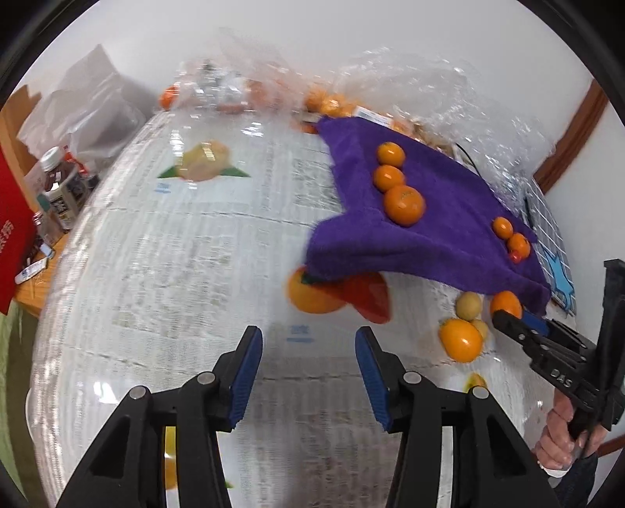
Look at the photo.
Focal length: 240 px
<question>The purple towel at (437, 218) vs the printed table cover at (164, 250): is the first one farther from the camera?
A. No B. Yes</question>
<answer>B.</answer>
